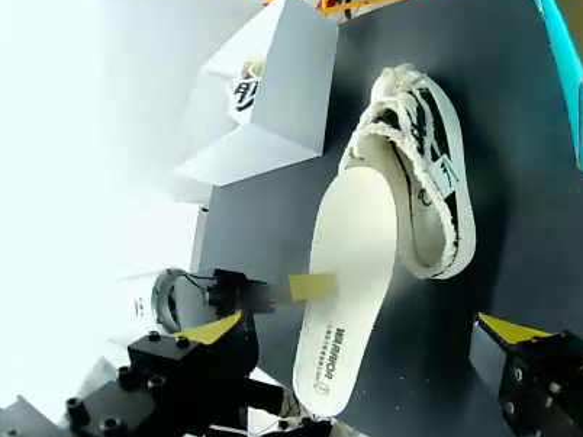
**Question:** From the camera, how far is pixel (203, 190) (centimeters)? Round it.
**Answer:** 163

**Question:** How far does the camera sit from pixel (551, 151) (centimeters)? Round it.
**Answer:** 21

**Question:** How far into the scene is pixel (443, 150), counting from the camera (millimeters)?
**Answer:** 266

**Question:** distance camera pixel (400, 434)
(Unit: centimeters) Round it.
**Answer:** 28

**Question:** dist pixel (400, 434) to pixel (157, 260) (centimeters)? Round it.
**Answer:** 149

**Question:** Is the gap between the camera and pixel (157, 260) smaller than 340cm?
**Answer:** yes

